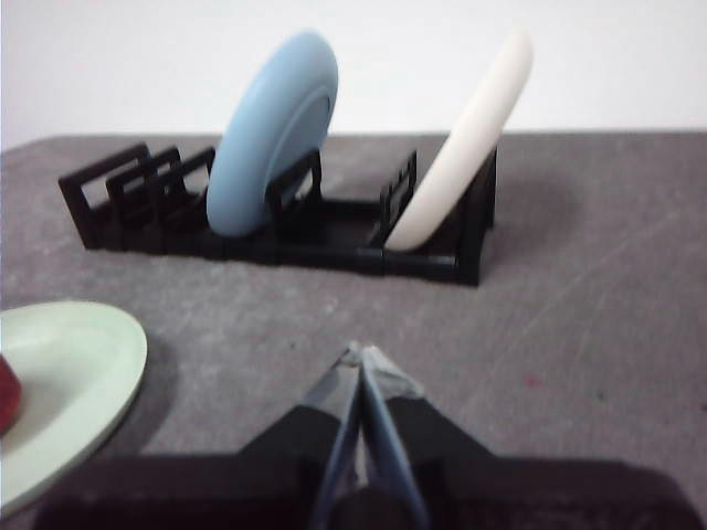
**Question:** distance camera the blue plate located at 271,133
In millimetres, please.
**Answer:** It's roughly 367 millimetres from the lens.

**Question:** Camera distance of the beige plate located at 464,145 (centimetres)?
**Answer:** It's about 31.8 centimetres away.

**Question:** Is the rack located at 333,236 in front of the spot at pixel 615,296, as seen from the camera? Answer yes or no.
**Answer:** no

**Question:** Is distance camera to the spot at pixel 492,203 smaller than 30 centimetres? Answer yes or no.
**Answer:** no

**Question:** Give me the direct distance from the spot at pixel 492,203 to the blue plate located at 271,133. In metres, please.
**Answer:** Roughly 0.230 metres in a straight line.

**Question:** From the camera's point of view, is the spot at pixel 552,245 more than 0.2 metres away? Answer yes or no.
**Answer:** yes

